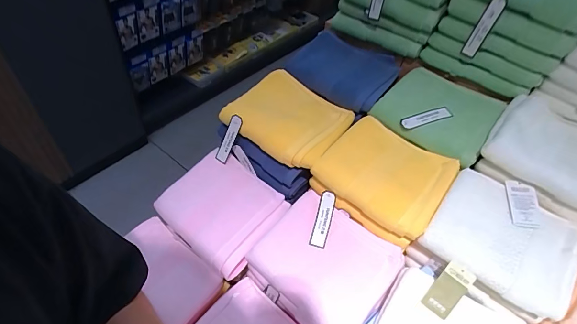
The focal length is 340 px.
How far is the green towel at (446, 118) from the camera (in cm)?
63.2
